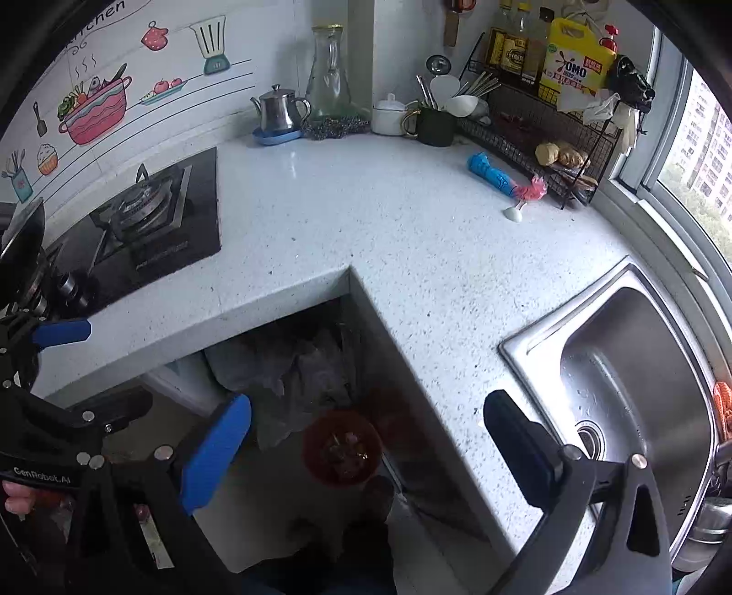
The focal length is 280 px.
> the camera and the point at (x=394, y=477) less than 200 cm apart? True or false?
True
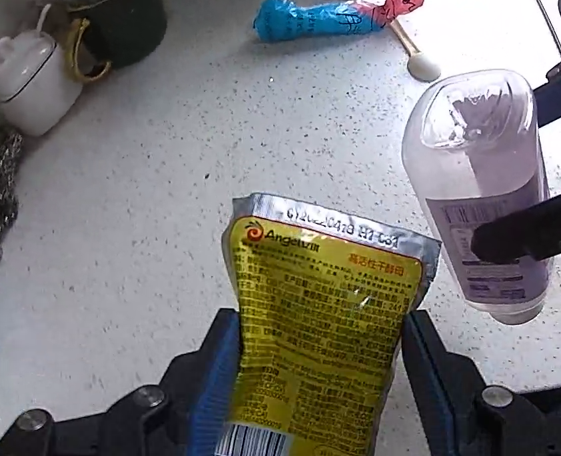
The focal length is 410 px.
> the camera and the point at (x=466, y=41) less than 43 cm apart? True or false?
True
